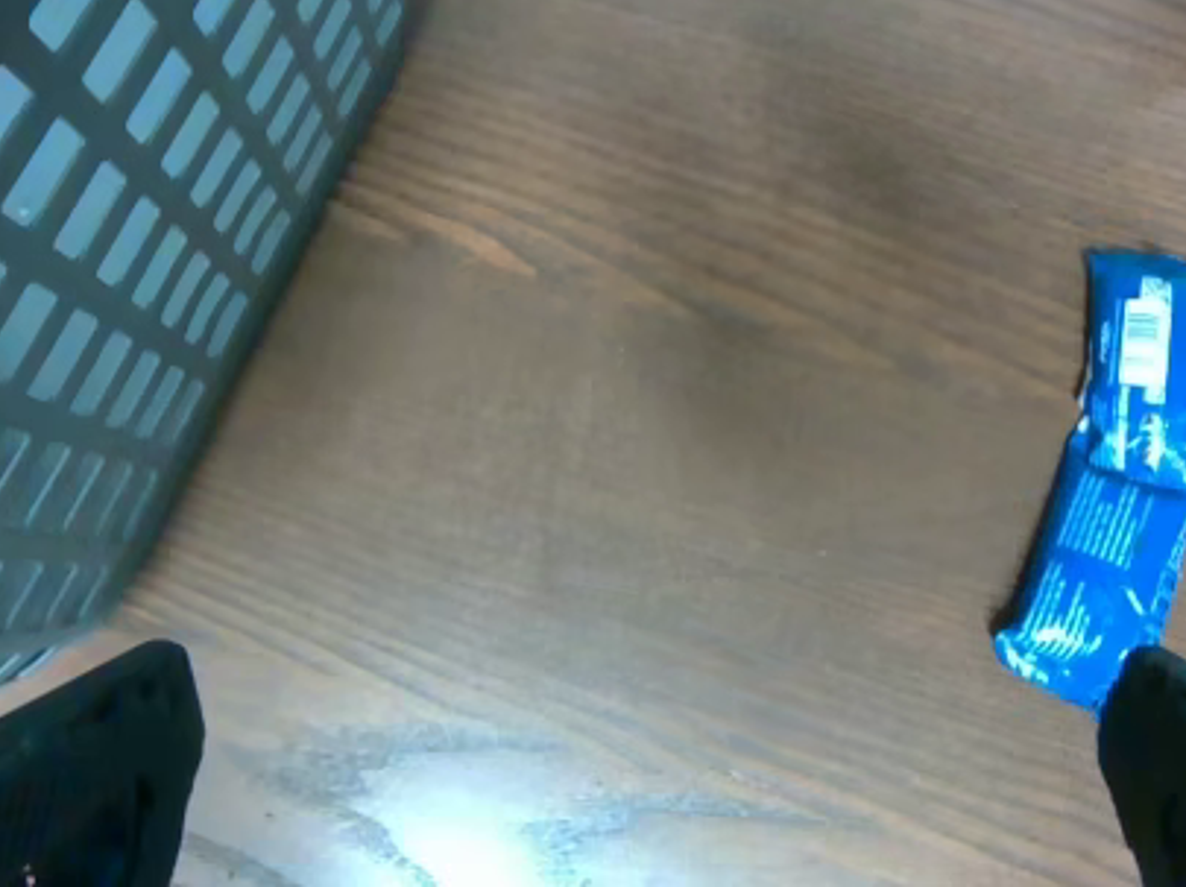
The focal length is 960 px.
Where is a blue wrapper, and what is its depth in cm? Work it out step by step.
Location: (1128, 481)
Edge pixels: (1066, 697), (1174, 259)
Size in the image = √((1174 − 1066)² + (697 − 259)²) = 451 px
True size ≈ 18.8 cm
Depth = focal length × true size / size in the image = 960 × 18.8 / 451 = 40.0 cm
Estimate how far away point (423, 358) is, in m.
0.412
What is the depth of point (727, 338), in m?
0.415
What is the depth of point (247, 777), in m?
0.368
